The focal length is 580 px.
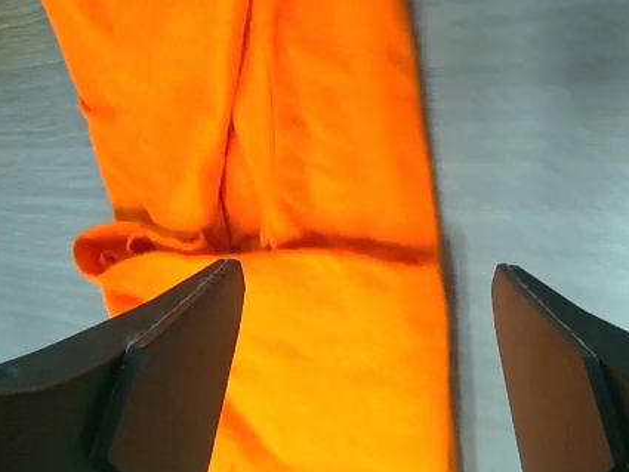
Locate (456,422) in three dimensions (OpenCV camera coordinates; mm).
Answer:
(68, 89, 276)

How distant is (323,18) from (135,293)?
190mm

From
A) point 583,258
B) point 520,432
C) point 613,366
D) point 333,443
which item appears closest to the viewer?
point 613,366

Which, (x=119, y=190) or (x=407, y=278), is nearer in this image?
(x=407, y=278)

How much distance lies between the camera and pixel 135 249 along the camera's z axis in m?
0.32

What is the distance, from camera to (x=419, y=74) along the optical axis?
211mm

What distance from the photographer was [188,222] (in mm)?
290

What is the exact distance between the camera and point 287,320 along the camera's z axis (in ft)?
0.93

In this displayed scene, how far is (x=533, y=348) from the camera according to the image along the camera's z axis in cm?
10.8

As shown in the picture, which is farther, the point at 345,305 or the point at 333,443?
the point at 333,443

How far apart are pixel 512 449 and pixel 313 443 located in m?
0.11

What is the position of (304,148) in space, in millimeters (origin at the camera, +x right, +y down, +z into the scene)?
(-4, -37, 248)

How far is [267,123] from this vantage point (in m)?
0.25

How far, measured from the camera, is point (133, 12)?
263 millimetres

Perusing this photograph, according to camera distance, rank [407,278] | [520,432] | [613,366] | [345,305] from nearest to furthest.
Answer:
[613,366], [520,432], [407,278], [345,305]

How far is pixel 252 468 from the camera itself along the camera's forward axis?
0.35m

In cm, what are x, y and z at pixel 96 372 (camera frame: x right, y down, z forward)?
(-2.7, 1.7, 7.7)

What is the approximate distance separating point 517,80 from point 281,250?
0.13 metres

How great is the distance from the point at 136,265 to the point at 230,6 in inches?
5.83

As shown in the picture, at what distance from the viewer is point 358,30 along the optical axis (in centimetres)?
20.9

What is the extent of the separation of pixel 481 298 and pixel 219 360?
0.14 m

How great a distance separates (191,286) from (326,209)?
0.447ft

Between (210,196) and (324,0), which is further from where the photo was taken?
(210,196)
